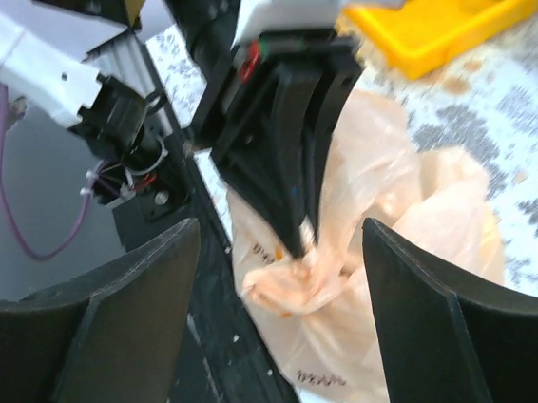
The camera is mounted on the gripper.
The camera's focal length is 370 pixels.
Can you see if the bag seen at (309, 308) is left of the fingertips? Answer in JSON.
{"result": false}
Let me know the depth of the bag. (Unit: cm) Answer in JSON.
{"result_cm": 21.5}
